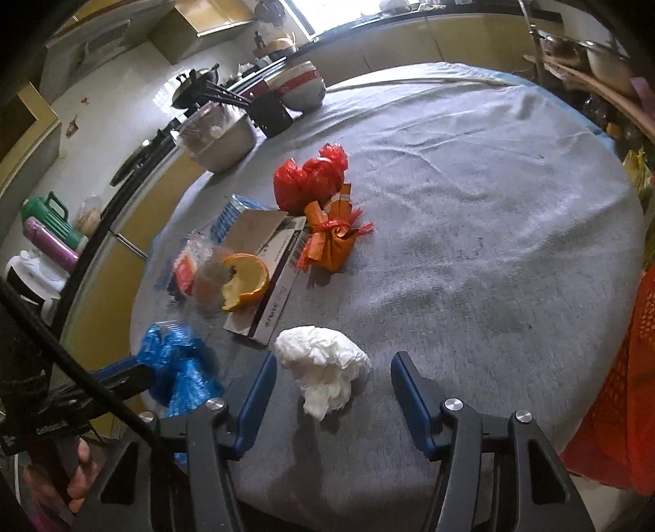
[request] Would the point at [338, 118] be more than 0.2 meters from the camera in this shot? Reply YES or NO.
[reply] YES
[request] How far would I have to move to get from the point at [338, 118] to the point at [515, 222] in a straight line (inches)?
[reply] The distance is about 14.1 inches.
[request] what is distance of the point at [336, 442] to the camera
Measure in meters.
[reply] It's about 0.128 meters away.
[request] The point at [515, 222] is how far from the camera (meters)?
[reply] The depth is 0.139 meters.
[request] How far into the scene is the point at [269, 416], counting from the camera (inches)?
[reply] Roughly 6.1 inches from the viewpoint.
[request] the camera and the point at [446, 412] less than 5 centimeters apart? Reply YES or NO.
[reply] NO
